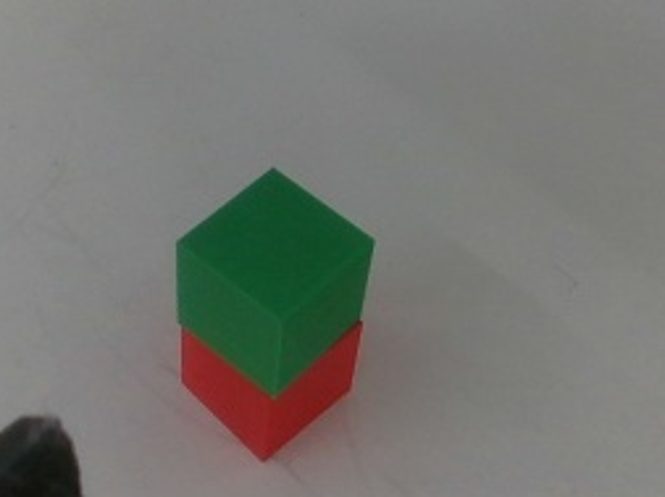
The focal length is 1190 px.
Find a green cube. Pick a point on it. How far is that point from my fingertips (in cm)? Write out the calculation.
Where the fingertips would meet: at (450, 496), depth: about 11.9 cm
Green cube: at (274, 259), depth: about 41.4 cm
Forward = object depth - fingertip depth = 41.4 - 11.9 = 29.5 cm
Right of the fingertips: about -4.5 cm
Down from the fingertips: about -0.4 cm
Distance = sqrt(forward^2 + right^2 + down^2) = sqrt(29.5^2 + (-4.5)^2 + (-0.4)^2) = 29.8 cm
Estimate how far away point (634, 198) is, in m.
0.591
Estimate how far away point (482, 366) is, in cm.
51.9
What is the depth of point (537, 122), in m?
0.613
